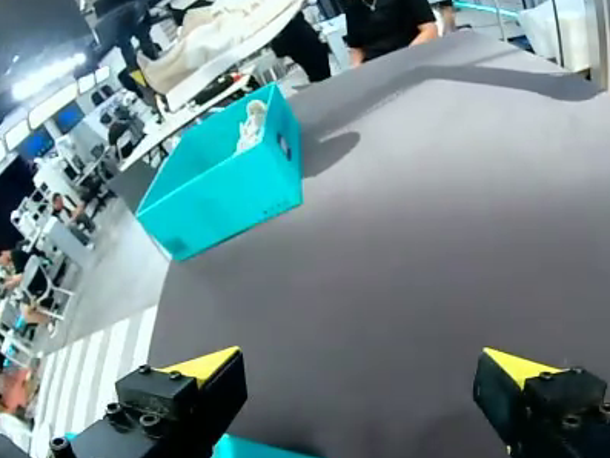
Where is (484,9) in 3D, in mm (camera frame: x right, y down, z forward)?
(2368, -3150, 3293)

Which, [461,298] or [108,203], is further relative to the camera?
[108,203]

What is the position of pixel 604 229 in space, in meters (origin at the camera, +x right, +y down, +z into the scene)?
(0.337, 0.000, 0.253)

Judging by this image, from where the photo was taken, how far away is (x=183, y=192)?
538 mm

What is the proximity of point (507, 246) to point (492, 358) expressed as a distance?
28.6 cm

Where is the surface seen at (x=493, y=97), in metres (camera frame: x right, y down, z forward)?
(0.362, -0.265, 0.524)

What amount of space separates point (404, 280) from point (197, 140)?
2.358 feet

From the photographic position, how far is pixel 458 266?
33.7 cm

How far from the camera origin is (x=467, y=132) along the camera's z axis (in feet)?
1.60

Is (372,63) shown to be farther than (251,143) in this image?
Yes

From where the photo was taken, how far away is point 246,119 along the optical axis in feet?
2.71

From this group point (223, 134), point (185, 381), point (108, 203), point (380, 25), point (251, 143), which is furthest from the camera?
point (108, 203)

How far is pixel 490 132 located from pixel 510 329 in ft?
1.15

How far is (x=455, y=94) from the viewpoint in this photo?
595 mm

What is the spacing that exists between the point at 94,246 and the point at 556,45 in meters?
5.46

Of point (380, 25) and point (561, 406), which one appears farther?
point (380, 25)

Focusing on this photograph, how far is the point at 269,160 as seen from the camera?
1.678ft

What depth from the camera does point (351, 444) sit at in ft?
0.86

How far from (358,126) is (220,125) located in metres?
0.39

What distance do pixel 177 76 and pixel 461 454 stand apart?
58.4 centimetres

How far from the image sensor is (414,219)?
0.42m

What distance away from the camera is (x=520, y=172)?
37.6 cm

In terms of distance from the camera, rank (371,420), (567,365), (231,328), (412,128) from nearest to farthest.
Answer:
(567,365) < (371,420) < (231,328) < (412,128)
